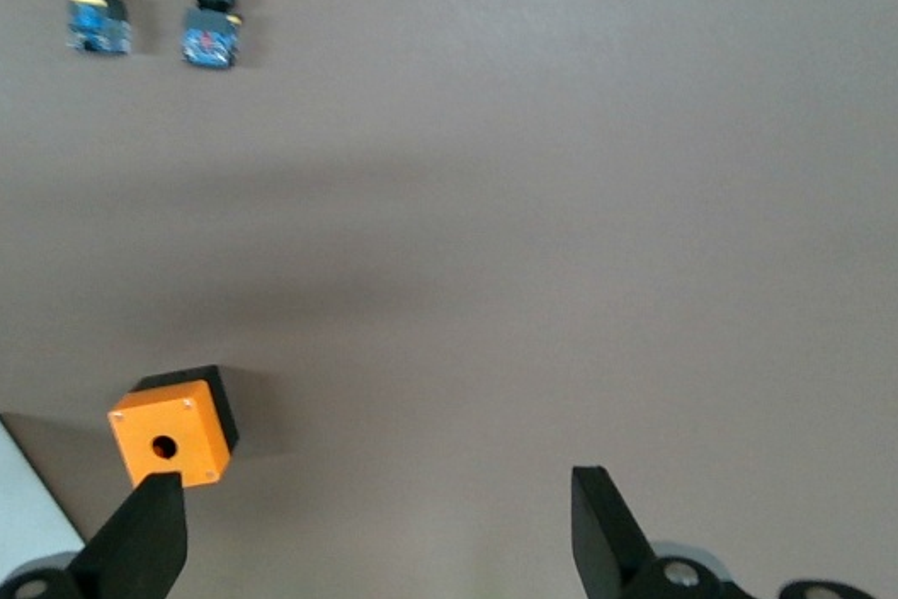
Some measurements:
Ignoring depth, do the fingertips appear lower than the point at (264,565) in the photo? no
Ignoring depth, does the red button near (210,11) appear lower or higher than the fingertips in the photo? higher
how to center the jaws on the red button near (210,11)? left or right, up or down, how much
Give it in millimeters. left by 144 mm, up by 192 mm
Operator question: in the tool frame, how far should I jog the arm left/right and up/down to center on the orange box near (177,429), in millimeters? left by 184 mm, down by 135 mm
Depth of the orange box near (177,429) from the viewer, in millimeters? 530 mm
